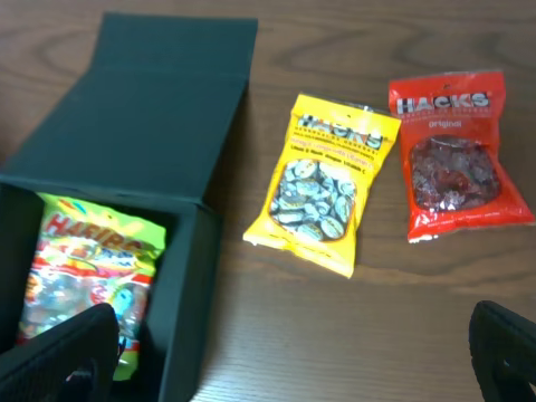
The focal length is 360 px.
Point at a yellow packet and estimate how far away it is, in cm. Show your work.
Position in the image: (340, 140)
Opposite edges: (297, 254), (350, 106)
Size in pixels = √((350 - 297)² + (254 - 106)²) = 157 px
True size ≈ 16.6 cm
Distance = focal length · true size / size in pixels = 360 · 16.6 / 157 = 38.1 cm
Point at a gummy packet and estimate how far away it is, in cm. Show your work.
Position in the image: (102, 246)
Opposite edges: (30, 274), (145, 301)
Size in pixels = √((145 - 30)² + (301 - 274)²) = 118 px
True size ≈ 12.2 cm
Distance = focal length · true size / size in pixels = 360 · 12.2 / 118 = 37.2 cm
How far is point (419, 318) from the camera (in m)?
0.349
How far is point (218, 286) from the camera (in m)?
0.373
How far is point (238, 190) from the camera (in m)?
0.392
